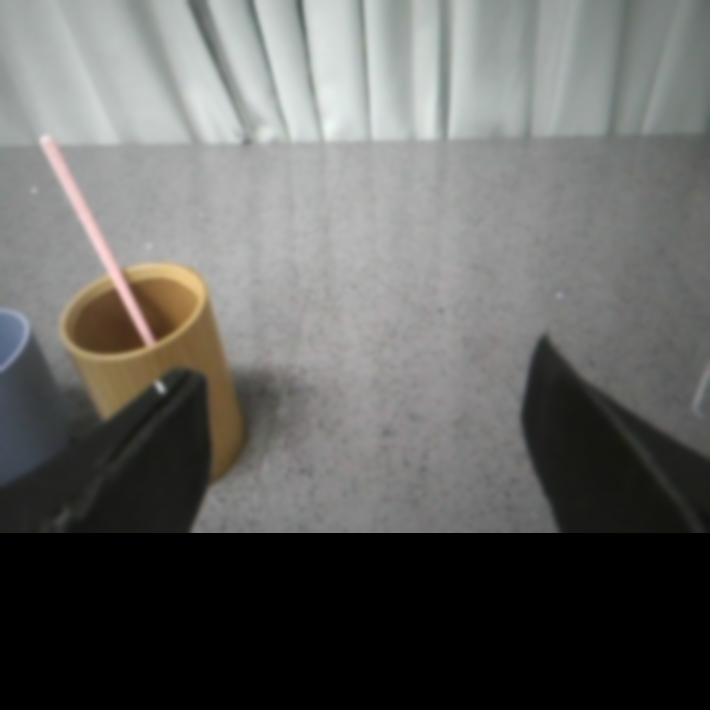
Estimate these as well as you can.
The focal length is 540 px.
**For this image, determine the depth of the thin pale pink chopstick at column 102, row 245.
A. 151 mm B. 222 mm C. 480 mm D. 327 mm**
D

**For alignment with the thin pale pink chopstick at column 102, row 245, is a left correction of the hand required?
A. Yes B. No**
A

